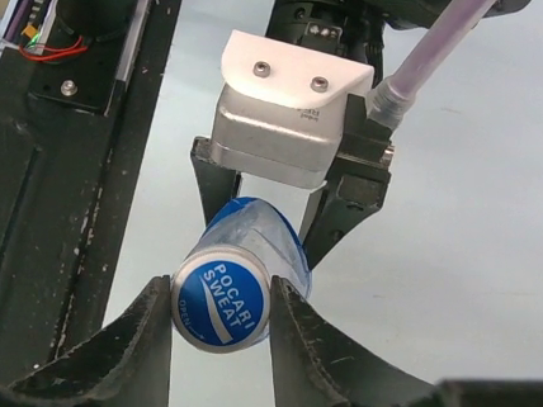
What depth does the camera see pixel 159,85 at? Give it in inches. I'd estimate 19.3 inches.
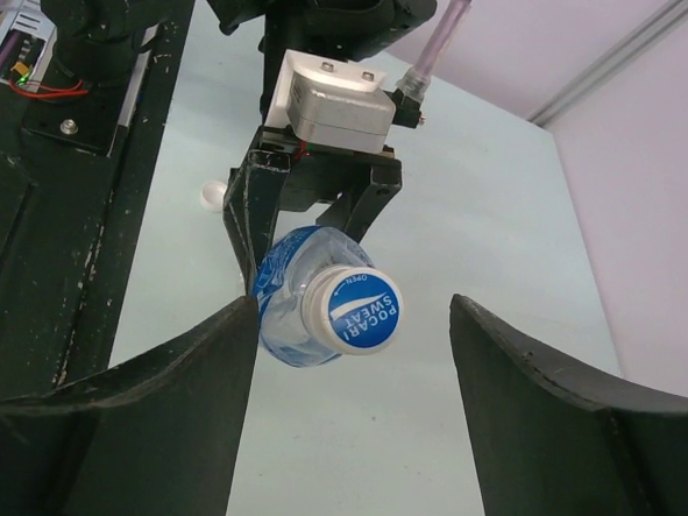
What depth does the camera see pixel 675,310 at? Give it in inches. I'd estimate 25.2 inches.
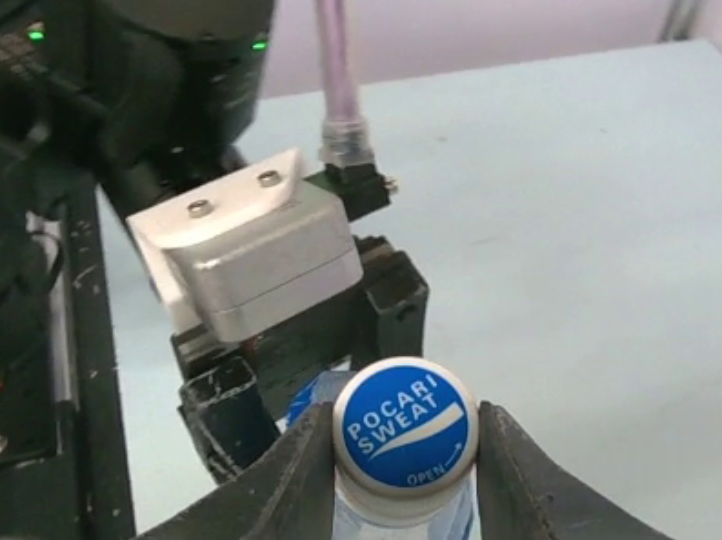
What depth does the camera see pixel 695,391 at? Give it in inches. I'd estimate 20.5 inches.
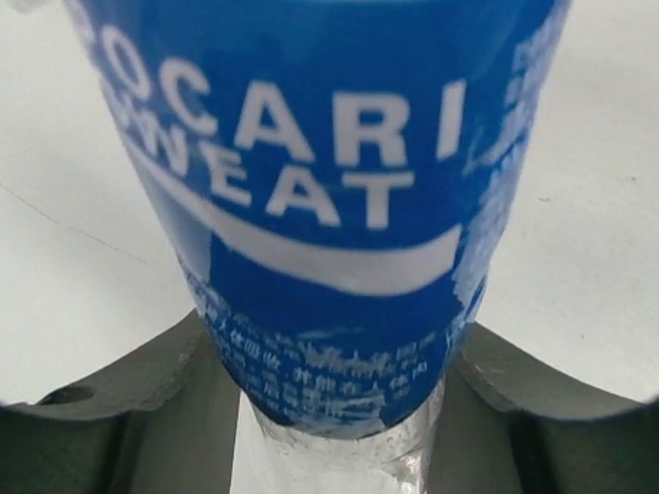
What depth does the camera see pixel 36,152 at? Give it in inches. I'd estimate 15.7 inches.
